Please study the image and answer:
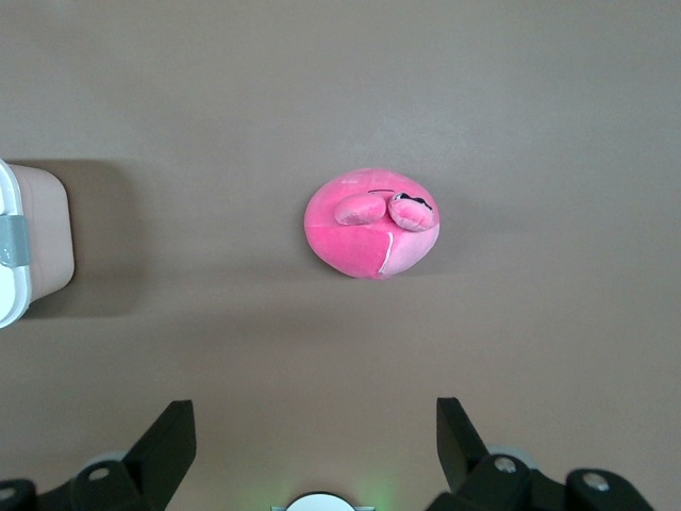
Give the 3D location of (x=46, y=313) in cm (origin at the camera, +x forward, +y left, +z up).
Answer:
(68.9, 50.2, -9.5)

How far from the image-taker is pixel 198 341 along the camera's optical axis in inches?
27.23

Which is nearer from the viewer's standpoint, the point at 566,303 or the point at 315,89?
the point at 315,89

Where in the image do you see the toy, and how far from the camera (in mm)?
(372, 229), 503 mm

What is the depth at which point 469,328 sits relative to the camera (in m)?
0.678

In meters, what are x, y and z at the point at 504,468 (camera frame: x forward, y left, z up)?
(0.103, -0.041, -0.053)

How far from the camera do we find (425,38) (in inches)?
24.06

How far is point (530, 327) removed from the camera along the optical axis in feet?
2.215

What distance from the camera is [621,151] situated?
2.063ft

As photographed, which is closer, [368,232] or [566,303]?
[368,232]

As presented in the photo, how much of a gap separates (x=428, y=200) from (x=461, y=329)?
24.5cm

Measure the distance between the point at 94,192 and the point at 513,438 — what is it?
2.661ft

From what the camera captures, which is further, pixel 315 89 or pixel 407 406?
pixel 407 406

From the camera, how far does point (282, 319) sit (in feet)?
2.240

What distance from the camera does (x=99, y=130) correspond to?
0.641 meters

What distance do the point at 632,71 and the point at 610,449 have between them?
0.618 m

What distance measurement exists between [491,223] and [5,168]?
675 mm

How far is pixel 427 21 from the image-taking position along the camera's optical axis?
0.607 metres
